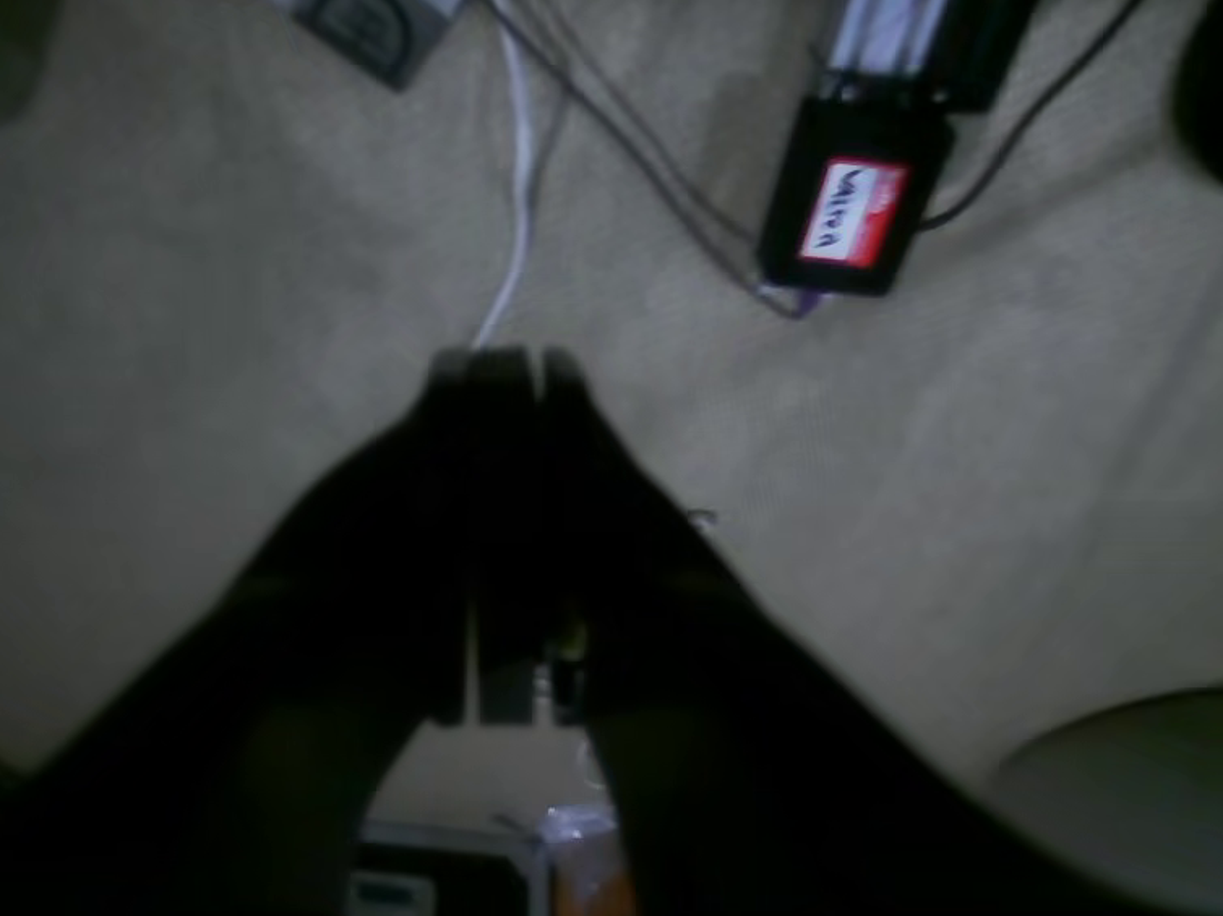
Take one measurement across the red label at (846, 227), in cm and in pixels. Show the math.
Actual span ~ 7.1 cm
Endpoints: (833, 265), (871, 159)
Span in pixels = sqrt((871 - 833)**2 + (265 - 159)**2) = 113 px
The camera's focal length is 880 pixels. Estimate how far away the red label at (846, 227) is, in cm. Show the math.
Distance from the camera = focal length * actual span / span in pixels = 880 * 7.1 / 113 = 55.3 cm
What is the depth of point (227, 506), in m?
0.813
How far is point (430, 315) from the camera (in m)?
0.668
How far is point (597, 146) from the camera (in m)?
0.611
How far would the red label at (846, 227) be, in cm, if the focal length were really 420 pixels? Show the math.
Distance from the camera = focal length * actual span / span in pixels = 420 * 7.1 / 113 = 26.4 cm
